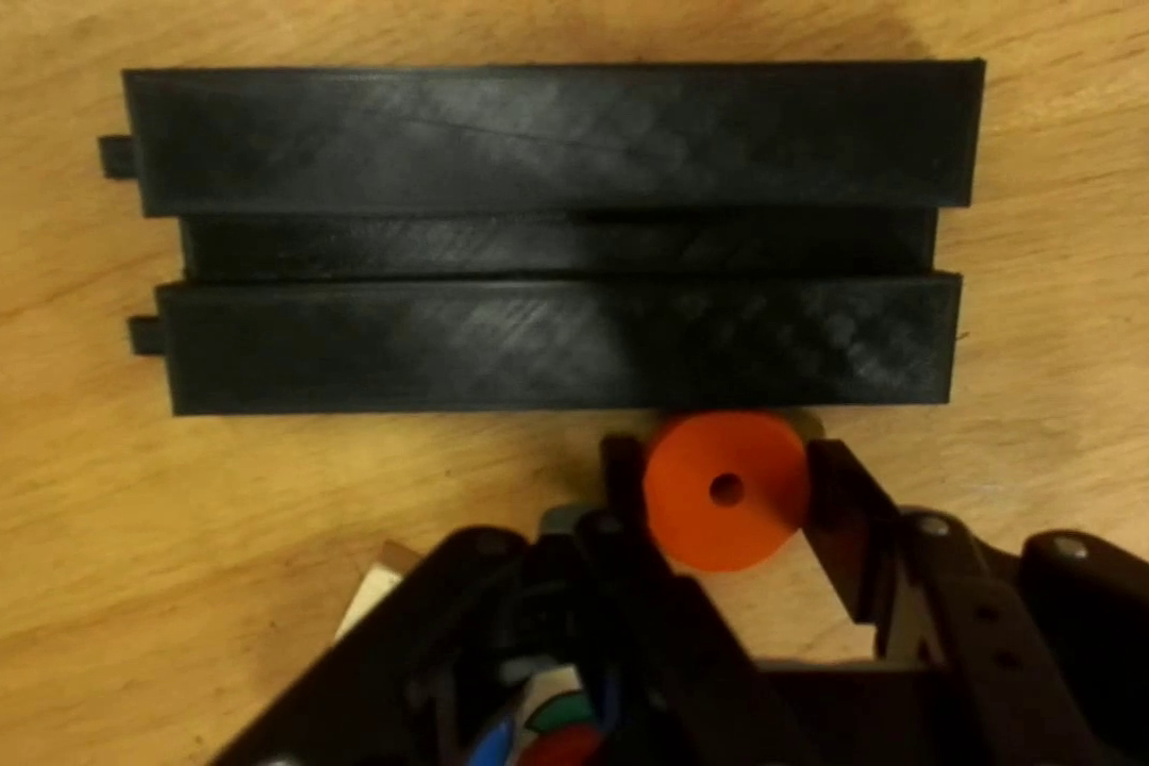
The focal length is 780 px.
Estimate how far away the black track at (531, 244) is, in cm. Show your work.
Physical size: about 14.7 cm
Edges: (185, 248), (932, 240)
Size in the image = sqrt((932 - 185)^2 + (248 - 240)^2) = 747 px
Distance from the camera = focal length * physical size / size in the image = 780 * 14.7 / 747 = 15.3 cm
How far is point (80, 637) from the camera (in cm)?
17.8
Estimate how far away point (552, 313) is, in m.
0.147
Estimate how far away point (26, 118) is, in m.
0.150
